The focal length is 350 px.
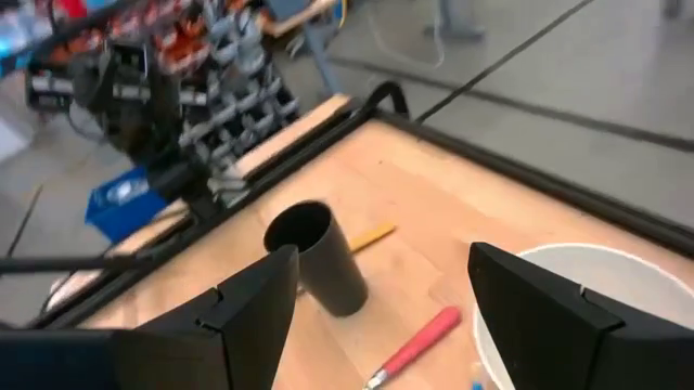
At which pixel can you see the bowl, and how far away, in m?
[631, 278], 0.274 m

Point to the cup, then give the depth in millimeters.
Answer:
[320, 260], 336 millimeters

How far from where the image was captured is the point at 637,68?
1792mm

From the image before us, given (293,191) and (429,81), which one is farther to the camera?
(429,81)

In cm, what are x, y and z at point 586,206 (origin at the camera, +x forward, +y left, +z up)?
(38.7, -26.4, -1.0)

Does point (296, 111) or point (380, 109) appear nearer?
point (380, 109)

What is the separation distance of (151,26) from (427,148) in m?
1.91

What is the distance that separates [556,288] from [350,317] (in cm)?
35.8

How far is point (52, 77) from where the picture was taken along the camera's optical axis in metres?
0.38

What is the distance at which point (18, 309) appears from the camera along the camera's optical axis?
2116mm

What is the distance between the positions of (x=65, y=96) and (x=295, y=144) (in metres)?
0.39

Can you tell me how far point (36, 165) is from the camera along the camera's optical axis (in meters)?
4.30

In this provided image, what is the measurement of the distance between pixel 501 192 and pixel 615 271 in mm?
188

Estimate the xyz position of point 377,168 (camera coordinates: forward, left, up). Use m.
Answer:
(0.593, -0.051, 0.049)

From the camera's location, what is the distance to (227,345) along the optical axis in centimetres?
6.0

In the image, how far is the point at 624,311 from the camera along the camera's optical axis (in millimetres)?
63

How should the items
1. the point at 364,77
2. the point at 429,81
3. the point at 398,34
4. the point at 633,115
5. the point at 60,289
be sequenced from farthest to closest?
1. the point at 398,34
2. the point at 364,77
3. the point at 429,81
4. the point at 633,115
5. the point at 60,289

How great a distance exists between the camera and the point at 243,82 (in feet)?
6.98

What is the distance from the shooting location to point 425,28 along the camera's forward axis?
3267mm
